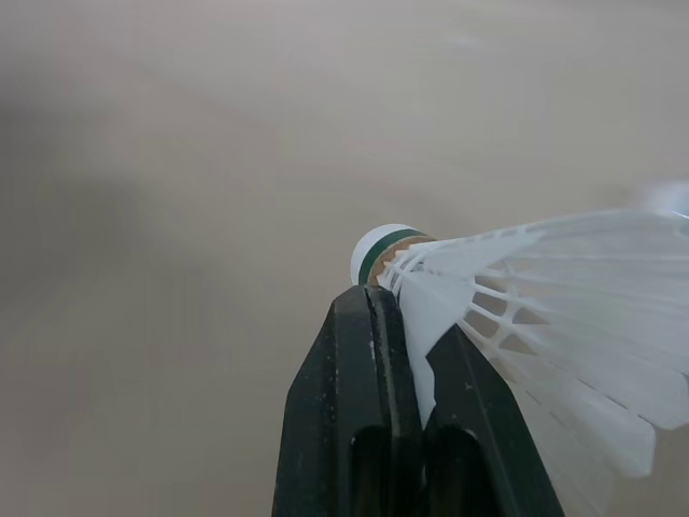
Q: How far is the green-banded cork at 378,251 from me, looking through this camera? Report lengths in centimetres.
A: 11.2
Q: What depth would a depth sensor at the camera report for point 536,458? Report lengths in centimetres.
A: 5.7
Q: Need depth of point 538,343 from the camera. Report lengths in centimetres.
A: 10.4
Q: Say which is nearer to the lens: point 431,372 or point 487,336.
A: point 431,372
Q: From the viewpoint of this shot, is point 482,371 under 10 cm away? Yes or no?
A: yes
Q: How far does point 403,274 lie from the point of view of this shot? Report lengths in centimetres.
A: 9.2
Q: What's the distance to point 399,331 from the camera position? Report lengths in centimetres.
A: 7.1
